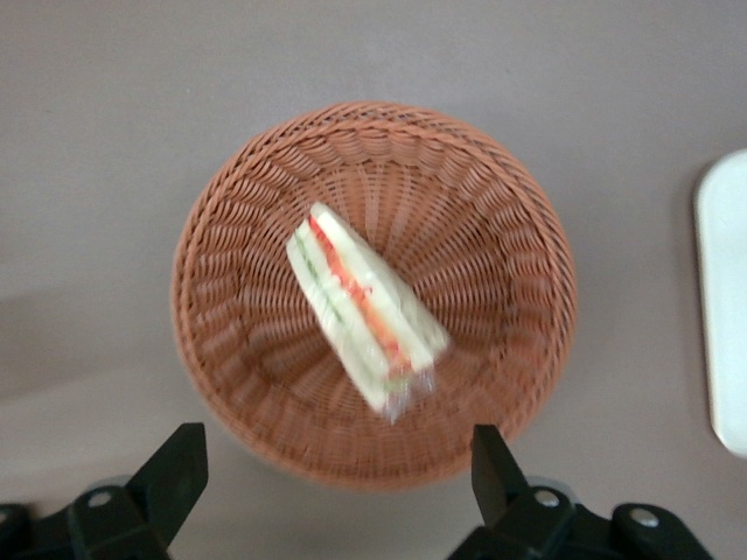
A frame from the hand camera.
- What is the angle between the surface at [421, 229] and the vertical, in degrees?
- Approximately 78°
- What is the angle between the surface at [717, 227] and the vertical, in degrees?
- Approximately 85°
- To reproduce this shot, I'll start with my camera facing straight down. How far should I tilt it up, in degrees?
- Approximately 13°
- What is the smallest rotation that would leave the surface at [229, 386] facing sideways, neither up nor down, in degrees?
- Approximately 30°
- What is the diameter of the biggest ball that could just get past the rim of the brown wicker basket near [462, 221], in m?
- Approximately 0.272 meters
